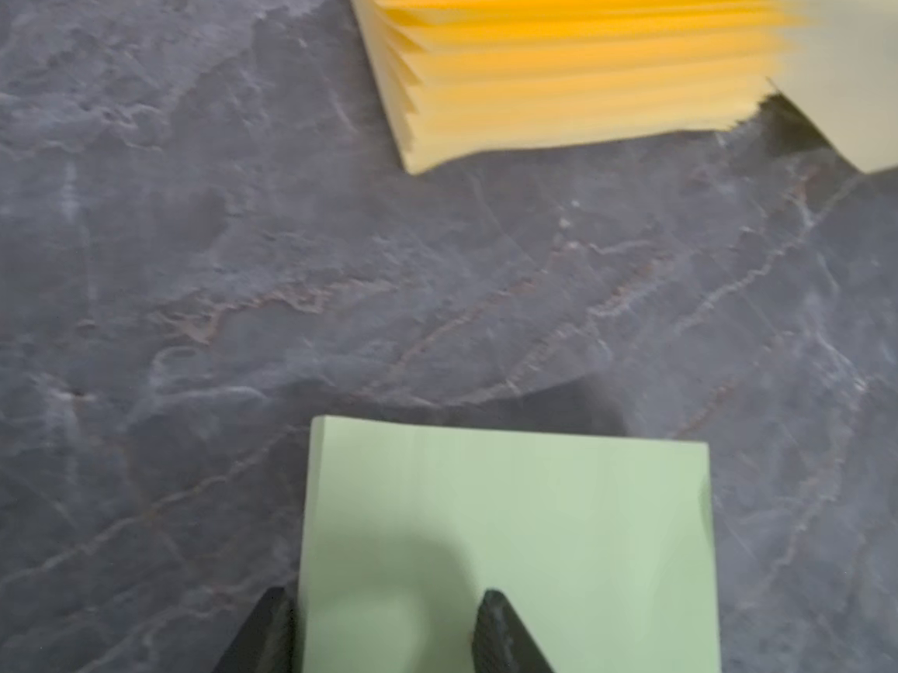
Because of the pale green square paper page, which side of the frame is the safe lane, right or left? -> left
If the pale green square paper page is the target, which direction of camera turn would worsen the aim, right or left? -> left
